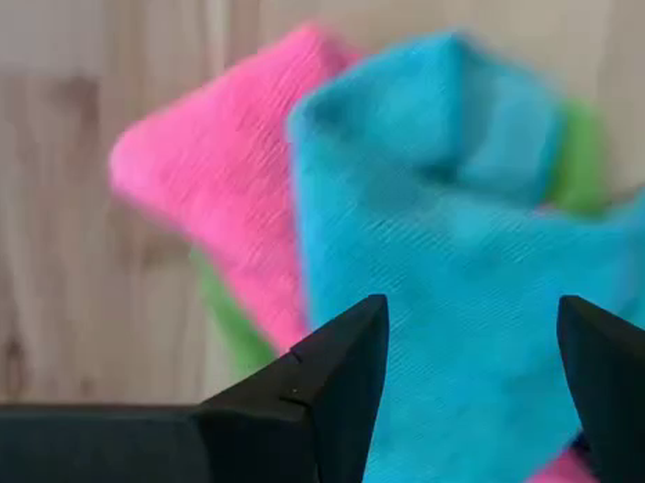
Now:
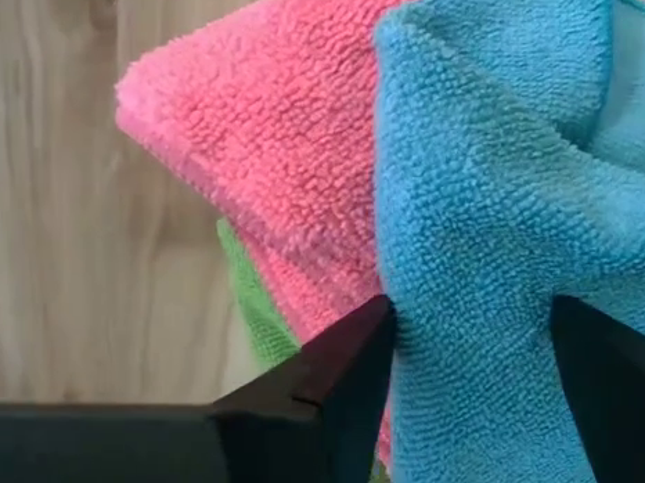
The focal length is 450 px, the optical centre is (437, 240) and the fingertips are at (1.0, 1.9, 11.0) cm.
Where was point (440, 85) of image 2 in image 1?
[331, 157]
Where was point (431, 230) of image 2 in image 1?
[334, 253]
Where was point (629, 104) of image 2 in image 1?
[483, 142]
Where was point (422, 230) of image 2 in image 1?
[328, 253]
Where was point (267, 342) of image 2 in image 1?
[237, 330]
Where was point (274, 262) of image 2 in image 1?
[233, 275]
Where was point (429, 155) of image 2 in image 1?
[328, 204]
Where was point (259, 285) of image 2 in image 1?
[224, 292]
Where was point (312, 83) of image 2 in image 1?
[249, 151]
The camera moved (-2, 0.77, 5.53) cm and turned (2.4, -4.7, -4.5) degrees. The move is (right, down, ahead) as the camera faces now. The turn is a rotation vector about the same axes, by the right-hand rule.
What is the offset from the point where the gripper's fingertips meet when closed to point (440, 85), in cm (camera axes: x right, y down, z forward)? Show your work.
In image 1: (331, 157)
Lens distortion: small
Corrected for the turn = (331, 157) rotated by (-2.4, 4.7, 4.5) degrees = (376, 171)
Parallax in y = 171 - 85 = 86 px
Pixels from centre = 171 - 240 = -69 px
Depth = (focal length × move down - pixels from centre × move ahead) / parallax = (450 × 0.77 - (-69) × 5.53) / 86 = (346.5 - (-381.57)) / 86 = 728.07 / 86 = 8.5 cm
Right of the camera = (x - centre x) × depth / focal length = (440 - 437) × 8.5 / 450 = 0.1 cm
Down from the camera = (y - centre y) × depth / focal length = (85 - 240) × 8.5 / 450 = -2.9 cm
From the fingertips = (right, down, depth) - fingertips = (0.1, -2.9, 8.5) - (1.0, 1.9, 11.0) = (-0.9, -4.8, -2.5) cm
Between the fingers? no
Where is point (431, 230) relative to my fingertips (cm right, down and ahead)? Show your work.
In image 1: (334, 253)
Lens distortion: small
Corrected for the turn = (334, 253) rotated by (-2.4, 4.7, 4.5) degrees = (371, 265)
Parallax in x = 371 - 431 = -60 px
Pixels from centre = 371 - 437 = -66 px
Depth = (focal length × move right - pixels from centre × move ahead) / parallax = (450 × (-2) - (-66) × 5.53) / (-60) = (-900 - (-364.98)) / (-60) = -535.02 / (-60) = 8.9 cm
Right of the camera = (x - centre x) × depth / focal length = (431 - 437) × 8.9 / 450 = -0.1 cm
Down from the camera = (y - centre y) × depth / focal length = (230 - 240) × 8.9 / 450 = -0.2 cm
From the fingertips = (right, down, depth) - fingertips = (-0.1, -0.2, 8.9) - (1.0, 1.9, 11.0) = (-1.1, -2.1, -2.1) cm
Between the fingers? no
